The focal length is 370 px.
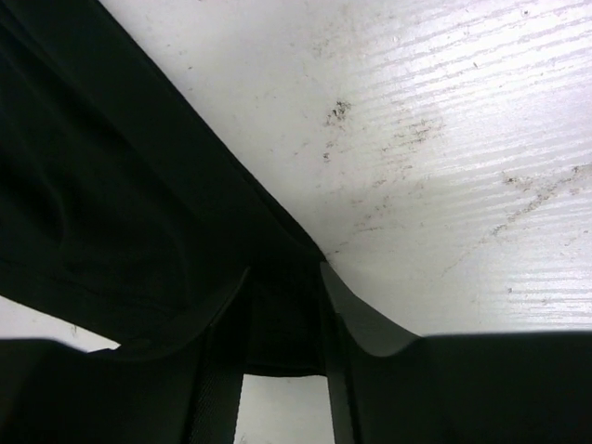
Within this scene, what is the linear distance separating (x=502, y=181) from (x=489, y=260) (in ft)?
0.098

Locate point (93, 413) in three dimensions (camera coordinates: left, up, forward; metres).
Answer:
(0.025, -0.024, 0.045)

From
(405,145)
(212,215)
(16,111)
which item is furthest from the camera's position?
(16,111)

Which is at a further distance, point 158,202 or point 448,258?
point 158,202

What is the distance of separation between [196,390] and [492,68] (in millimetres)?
136

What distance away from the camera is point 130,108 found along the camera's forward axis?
16.9 centimetres

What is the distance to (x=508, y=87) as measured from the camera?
0.126 m

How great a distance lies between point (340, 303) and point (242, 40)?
4.59 inches

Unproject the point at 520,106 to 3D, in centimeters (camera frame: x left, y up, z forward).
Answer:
(-7.8, 4.0, 12.6)

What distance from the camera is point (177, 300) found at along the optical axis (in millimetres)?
183

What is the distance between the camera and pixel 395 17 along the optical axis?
0.437 feet

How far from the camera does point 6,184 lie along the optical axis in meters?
0.204

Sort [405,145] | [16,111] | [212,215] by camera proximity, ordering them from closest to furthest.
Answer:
[405,145] < [212,215] < [16,111]

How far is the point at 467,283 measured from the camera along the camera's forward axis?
14.1cm

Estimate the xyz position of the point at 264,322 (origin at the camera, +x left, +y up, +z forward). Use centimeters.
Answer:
(1.5, -4.6, 16.8)

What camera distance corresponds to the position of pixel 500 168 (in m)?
0.131

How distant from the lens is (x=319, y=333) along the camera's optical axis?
16.0 cm

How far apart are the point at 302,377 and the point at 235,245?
0.071m

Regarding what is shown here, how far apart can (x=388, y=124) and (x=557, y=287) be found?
0.087 m

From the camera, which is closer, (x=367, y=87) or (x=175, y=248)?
(x=367, y=87)

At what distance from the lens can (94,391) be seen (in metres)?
0.045

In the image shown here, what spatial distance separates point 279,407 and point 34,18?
222mm

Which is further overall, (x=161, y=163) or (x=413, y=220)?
(x=161, y=163)
